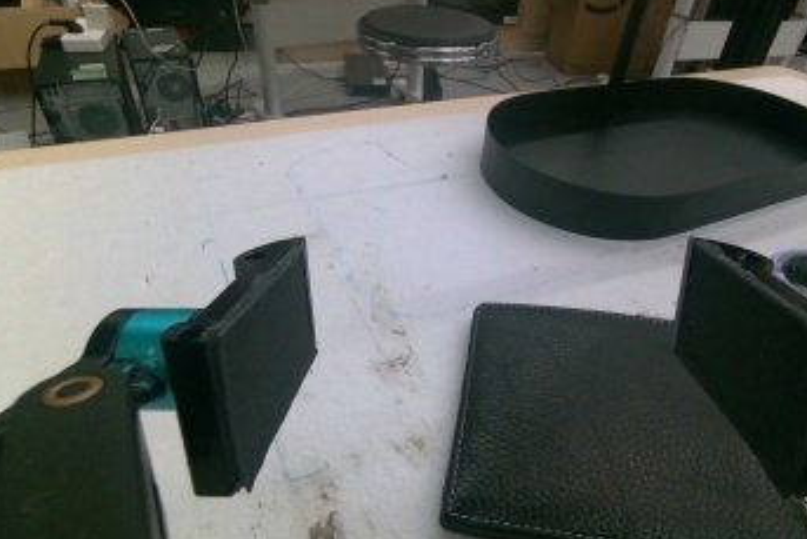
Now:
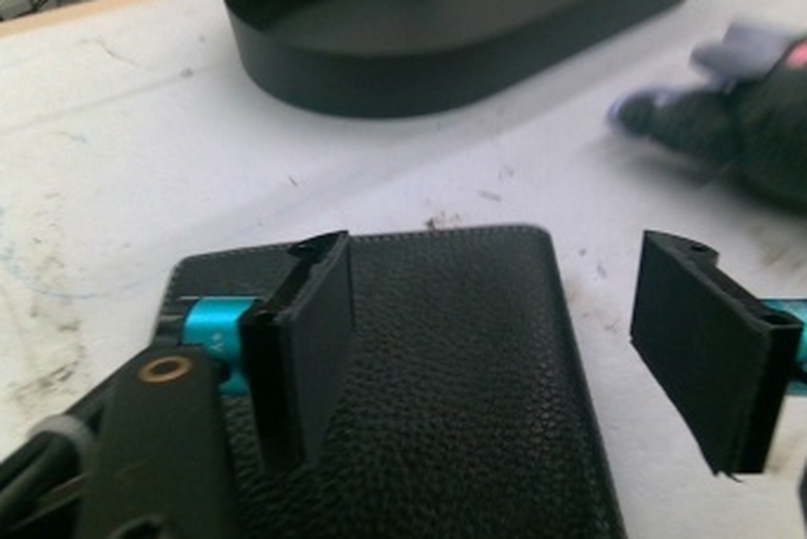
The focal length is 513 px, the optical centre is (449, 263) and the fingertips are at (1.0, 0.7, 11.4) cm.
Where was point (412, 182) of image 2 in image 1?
[622, 284]
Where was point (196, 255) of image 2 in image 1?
[491, 302]
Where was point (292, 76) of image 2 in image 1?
[526, 191]
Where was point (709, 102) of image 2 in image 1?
out of view
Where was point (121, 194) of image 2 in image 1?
[415, 252]
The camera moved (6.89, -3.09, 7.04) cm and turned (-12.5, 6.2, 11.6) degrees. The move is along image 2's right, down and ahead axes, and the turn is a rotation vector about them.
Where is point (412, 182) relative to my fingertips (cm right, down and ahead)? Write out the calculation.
Match in image 1: (622, 284)
Lens distortion: small
Without the rotation = (622, 284) rotated by (12.5, -6.2, -11.6) degrees = (555, 143)
Disparity in x = 555 - 412 = 143 px
Pixels from centre = 555 - 449 = 106 px
Depth = (focal length × move right - pixels from centre × move ahead) / disparity = (513 × 6.89 - 106 × 7.04) / 143 = (3534.57 - 746.24) / 143 = 2788.33 / 143 = 19.5 cm
Right of the camera = (x - centre x) × depth / focal length = (412 - 449) × 19.5 / 513 = -1.4 cm
Down from the camera = (y - centre y) × depth / focal length = (182 - 263) × 19.5 / 513 = -3.1 cm
From the fingertips = (right, down, depth) - fingertips = (-1.4, -3.1, 19.5) - (1.0, 0.7, 11.4) = (-2.4, -3.8, 8.1) cm
Between the fingers? no
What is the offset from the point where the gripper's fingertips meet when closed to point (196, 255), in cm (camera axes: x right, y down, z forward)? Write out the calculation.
Match in image 1: (491, 302)
Lens distortion: small
Without the rotation = (491, 302) rotated by (12.5, -6.2, -11.6) degrees = (431, 187)
Disparity in x = 431 - 196 = 235 px
Pixels from centre = 431 - 449 = -18 px
Depth = (focal length × move right - pixels from centre × move ahead) / disparity = (513 × 6.89 - (-18) × 7.04) / 235 = (3534.57 - (-126.72)) / 235 = 3661.29 / 235 = 15.6 cm
Right of the camera = (x - centre x) × depth / focal length = (196 - 449) × 15.6 / 513 = -7.7 cm
Down from the camera = (y - centre y) × depth / focal length = (255 - 263) × 15.6 / 513 = -0.2 cm
From the fingertips = (right, down, depth) - fingertips = (-7.7, -0.2, 15.6) - (1.0, 0.7, 11.4) = (-8.7, -0.9, 4.2) cm
Between the fingers? no
